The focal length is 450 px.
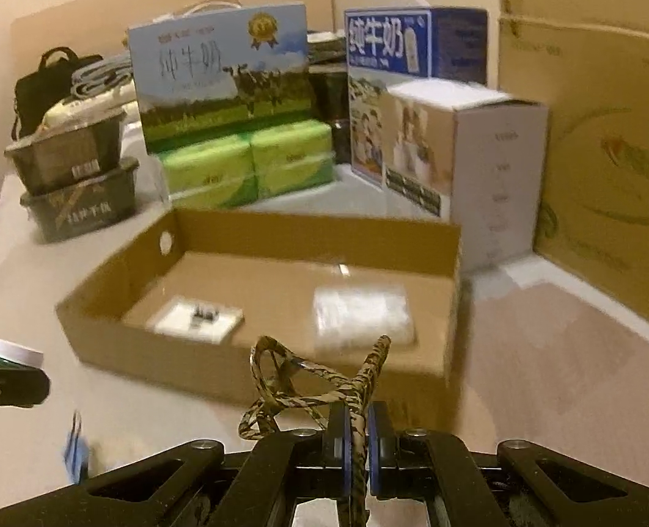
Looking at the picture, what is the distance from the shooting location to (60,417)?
32.6 centimetres

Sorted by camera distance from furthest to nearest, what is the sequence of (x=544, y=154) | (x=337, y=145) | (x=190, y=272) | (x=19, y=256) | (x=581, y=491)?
(x=337, y=145)
(x=19, y=256)
(x=190, y=272)
(x=544, y=154)
(x=581, y=491)

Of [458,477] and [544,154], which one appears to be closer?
[458,477]

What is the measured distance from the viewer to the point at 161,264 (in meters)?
0.502

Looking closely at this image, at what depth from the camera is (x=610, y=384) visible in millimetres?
311

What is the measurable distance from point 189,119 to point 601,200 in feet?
1.814

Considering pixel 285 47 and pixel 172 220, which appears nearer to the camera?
pixel 172 220

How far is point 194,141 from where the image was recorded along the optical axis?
65.5 cm

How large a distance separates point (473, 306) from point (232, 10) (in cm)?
52.5

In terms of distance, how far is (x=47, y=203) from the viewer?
0.596 meters

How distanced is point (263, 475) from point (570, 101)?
453 mm

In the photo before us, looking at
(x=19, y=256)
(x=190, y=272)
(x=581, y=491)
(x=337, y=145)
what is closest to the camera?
(x=581, y=491)

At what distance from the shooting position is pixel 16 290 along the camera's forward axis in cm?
51.6

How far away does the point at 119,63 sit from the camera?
3.751ft

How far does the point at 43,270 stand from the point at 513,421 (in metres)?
0.601

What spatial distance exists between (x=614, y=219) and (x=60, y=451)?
21.09 inches

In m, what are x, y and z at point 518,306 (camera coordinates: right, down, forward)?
(0.187, 0.039, 0.413)

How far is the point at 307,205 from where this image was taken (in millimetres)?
650

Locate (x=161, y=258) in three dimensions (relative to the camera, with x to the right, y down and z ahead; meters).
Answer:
(-0.187, -0.008, 0.502)

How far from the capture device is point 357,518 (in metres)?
0.110

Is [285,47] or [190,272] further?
[285,47]

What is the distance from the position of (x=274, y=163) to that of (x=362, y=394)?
1.840 ft

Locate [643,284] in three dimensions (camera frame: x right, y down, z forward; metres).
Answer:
(0.308, 0.014, 0.367)
